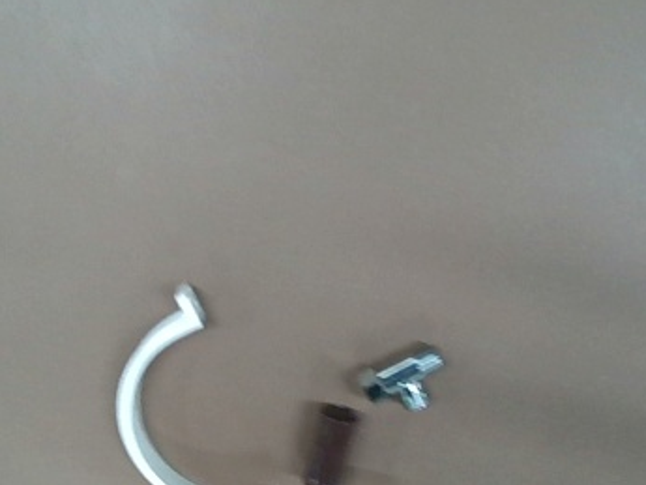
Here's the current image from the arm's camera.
dist the white curved clip near [132, 409] to the spot at [38, 401]? A rough figure will do. Spell it out. eight centimetres
Would the white curved clip near [132, 409] be more than 30 centimetres from the camera in this shot? (Y/N) Y
camera to the spot at [553, 244] distance pls
A rough figure will do. Spell it out. fifty-two centimetres
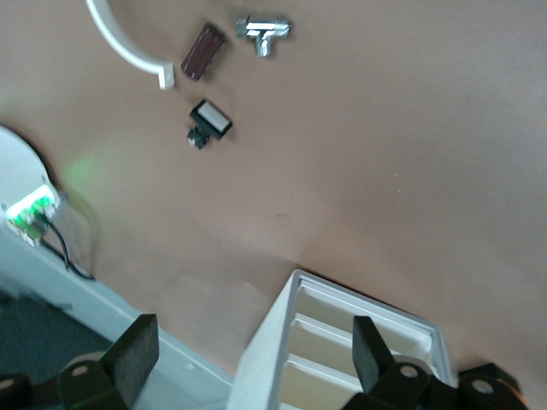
dist the brown block near [202, 51] to the black switch near [209, 125]? A rough figure will do. Spell it out. eight centimetres
Would the brown block near [202, 51] be more than 28 centimetres from the camera in this shot? (Y/N) Y
camera to the black switch near [209, 125] distance pls
A rough figure will do. Spell it out. forty-two centimetres
